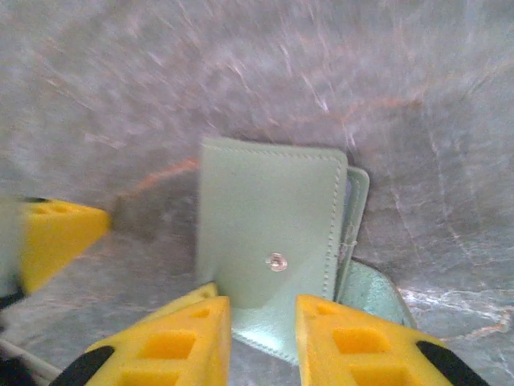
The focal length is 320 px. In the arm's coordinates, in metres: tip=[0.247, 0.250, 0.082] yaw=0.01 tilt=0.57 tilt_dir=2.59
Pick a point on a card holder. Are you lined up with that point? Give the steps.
Card holder: at (271, 199)
Going straight down, the gripper lands at: (316, 255)
Offset right in the image ≈ -0.020 m
Offset up in the image ≈ 0.024 m
Image right, in the arm's axes = (cos(yaw), sin(yaw)) = (cos(0.01), sin(0.01)) = (1.000, 0.010)
Image up, in the arm's axes = (-sin(yaw), cos(yaw)) = (-0.010, 1.000)
Move = offset right × image right + offset up × image up = -0.020 × (1.000, 0.010) + 0.024 × (-0.010, 1.000) = (-0.020, 0.024) m
Goal = tip + move = (0.247, 0.250) + (-0.020, 0.024) = (0.227, 0.274) m
Length of the move = √((-0.020)² + 0.024²) = 0.031 m
Lined up (within 0.02 m)? 0.031 ≥ 0.02, so no
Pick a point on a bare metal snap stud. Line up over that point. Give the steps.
Bare metal snap stud: at (277, 263)
Going straight down, the gripper lands at: (316, 255)
Offset right in the image ≈ -0.018 m
Offset up in the image ≈ -0.006 m
Image right, in the arm's axes = (cos(yaw), sin(yaw)) = (cos(0.01), sin(0.01)) = (1.000, 0.010)
Image up, in the arm's axes = (-sin(yaw), cos(yaw)) = (-0.010, 1.000)
Move = offset right × image right + offset up × image up = -0.018 × (1.000, 0.010) + (-0.006) × (-0.010, 1.000) = (-0.018, -0.006) m
Goal = tip + move = (0.247, 0.250) + (-0.018, -0.006) = (0.229, 0.244) m
Length of the move = √((-0.018)² + (-0.006)²) = 0.019 m
Already lined up (within 0.02 m)? 0.019 < 0.02, so yes
